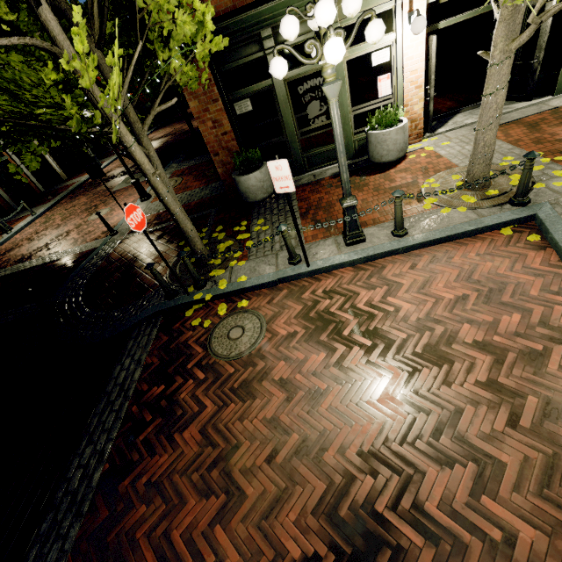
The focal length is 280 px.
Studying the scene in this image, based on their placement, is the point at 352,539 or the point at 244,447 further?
the point at 244,447

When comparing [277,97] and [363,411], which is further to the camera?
[277,97]

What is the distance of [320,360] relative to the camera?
387cm

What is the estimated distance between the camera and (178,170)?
13.8 metres

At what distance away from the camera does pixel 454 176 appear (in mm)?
6047

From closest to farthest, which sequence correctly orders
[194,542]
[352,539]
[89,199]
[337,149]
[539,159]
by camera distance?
[352,539] → [194,542] → [337,149] → [539,159] → [89,199]

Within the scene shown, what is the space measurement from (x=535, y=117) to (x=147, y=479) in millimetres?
10984

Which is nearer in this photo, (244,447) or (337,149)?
(244,447)

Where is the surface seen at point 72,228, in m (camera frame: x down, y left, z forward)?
(-2.26, 9.02, 12.16)

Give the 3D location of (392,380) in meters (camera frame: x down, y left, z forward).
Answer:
(1.20, -1.34, 3.38)

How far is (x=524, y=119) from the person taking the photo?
717 centimetres

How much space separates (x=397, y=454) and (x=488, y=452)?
810mm

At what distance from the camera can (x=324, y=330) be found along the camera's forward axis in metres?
4.23

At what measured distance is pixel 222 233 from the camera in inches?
287

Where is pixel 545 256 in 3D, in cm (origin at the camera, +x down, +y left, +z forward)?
(-35, -382, 405)

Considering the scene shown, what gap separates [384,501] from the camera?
259 cm

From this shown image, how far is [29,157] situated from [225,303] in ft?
12.8

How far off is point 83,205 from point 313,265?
14.9 m

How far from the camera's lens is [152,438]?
3.73 meters

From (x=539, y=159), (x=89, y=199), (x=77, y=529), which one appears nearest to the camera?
(x=77, y=529)

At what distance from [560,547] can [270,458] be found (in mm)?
2436

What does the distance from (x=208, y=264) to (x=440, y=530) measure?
5.53 metres

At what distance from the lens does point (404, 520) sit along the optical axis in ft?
8.07
